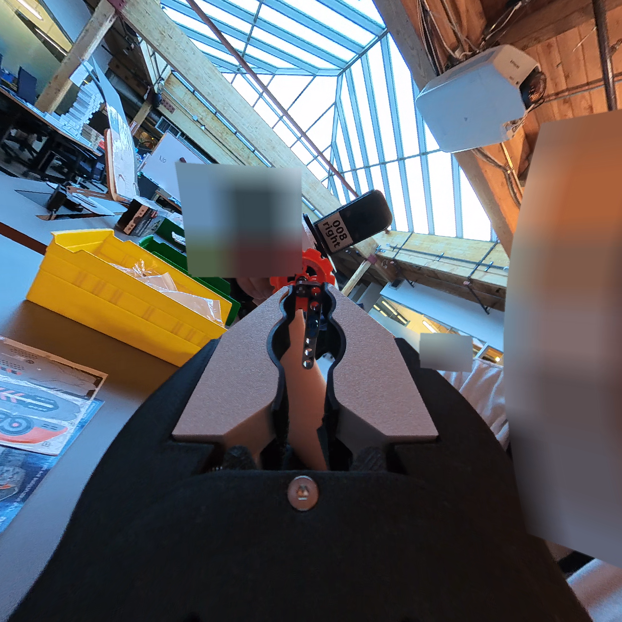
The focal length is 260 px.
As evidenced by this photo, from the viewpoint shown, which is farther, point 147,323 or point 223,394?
point 147,323

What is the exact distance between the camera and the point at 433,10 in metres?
1.86

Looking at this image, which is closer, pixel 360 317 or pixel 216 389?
pixel 216 389

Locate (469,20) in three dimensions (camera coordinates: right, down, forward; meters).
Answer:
(1.210, -2.213, 1.987)

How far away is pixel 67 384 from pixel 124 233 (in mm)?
947

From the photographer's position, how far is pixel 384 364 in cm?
8.4

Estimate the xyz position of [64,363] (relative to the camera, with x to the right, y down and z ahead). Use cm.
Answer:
(-28.5, 6.0, 30.1)

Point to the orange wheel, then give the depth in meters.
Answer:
[318, 269], 0.154 meters

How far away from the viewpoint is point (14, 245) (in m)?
0.44

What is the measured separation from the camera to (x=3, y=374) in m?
0.24

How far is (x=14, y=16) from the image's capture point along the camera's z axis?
170.97 inches

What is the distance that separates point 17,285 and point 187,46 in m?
6.88

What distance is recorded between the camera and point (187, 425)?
0.07m

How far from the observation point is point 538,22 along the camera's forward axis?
5.638 feet

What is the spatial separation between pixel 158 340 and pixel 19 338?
0.15 meters

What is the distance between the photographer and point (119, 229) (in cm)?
101.7

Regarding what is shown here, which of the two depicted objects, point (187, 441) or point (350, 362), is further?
point (350, 362)

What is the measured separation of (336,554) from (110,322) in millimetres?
459
